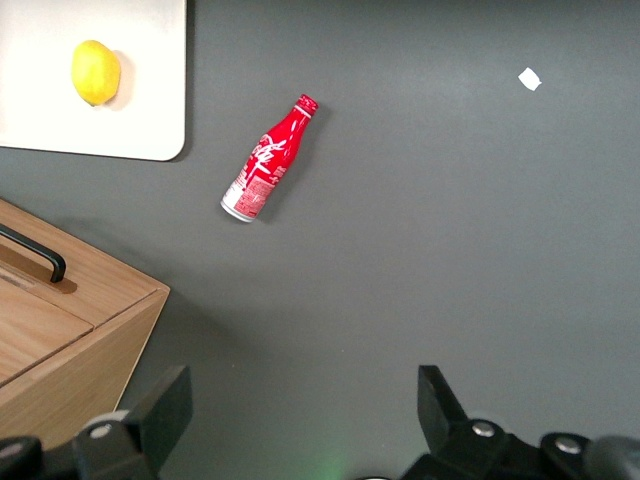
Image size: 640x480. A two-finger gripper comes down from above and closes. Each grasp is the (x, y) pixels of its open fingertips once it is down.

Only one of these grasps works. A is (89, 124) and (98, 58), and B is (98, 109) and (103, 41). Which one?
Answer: B

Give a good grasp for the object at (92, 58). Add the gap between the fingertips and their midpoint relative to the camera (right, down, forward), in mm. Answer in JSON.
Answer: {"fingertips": [[69, 72], [131, 79]], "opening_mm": 88, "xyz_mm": [-310, -228, 527]}

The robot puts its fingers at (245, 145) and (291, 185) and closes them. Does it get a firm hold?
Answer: Yes

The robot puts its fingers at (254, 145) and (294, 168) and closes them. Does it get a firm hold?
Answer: Yes

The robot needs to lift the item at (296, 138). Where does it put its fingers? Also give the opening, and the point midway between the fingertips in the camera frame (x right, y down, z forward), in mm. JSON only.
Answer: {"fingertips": [[252, 143], [295, 172]], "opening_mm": 71, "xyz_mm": [-70, -114, 532]}

